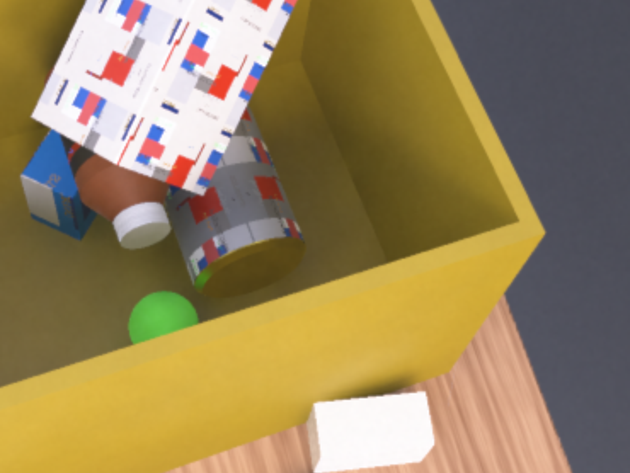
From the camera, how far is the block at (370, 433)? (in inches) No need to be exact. 27 inches
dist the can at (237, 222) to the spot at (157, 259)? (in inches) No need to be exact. 3 inches
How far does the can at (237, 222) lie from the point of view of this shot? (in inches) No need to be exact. 27 inches
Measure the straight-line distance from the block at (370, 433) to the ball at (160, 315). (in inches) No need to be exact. 6 inches
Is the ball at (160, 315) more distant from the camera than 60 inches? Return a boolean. False
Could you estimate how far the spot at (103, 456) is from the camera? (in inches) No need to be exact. 24 inches
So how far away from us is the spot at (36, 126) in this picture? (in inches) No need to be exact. 31 inches
